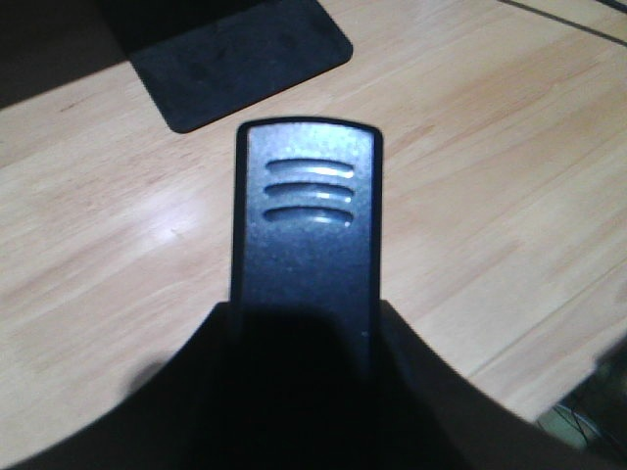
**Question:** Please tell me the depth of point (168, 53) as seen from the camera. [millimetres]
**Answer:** 410

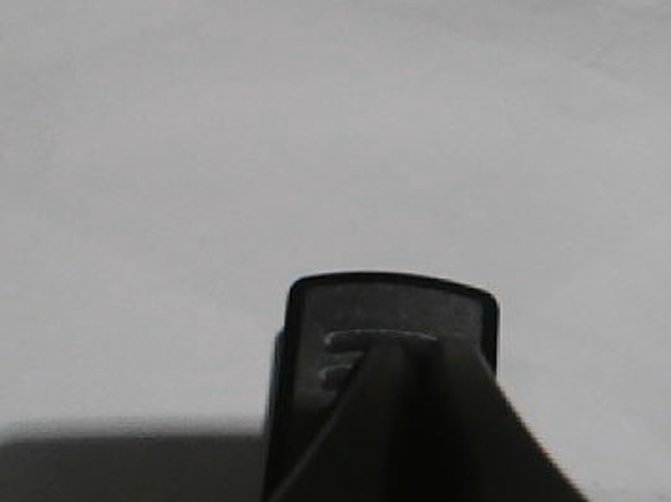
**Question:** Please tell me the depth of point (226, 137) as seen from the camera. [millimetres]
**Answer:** 214

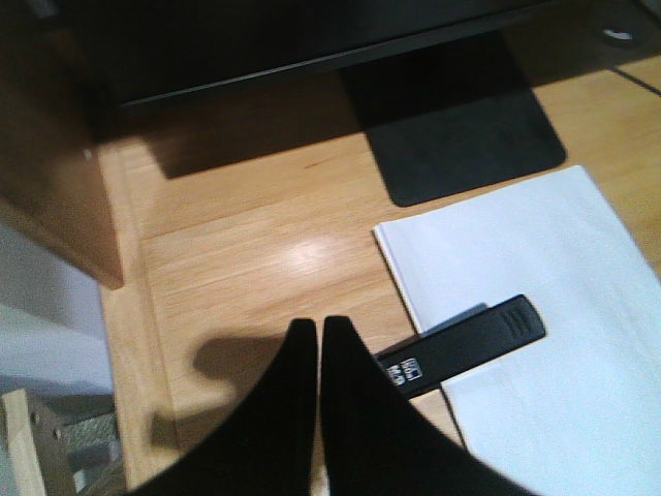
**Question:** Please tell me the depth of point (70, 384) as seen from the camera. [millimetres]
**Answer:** 635

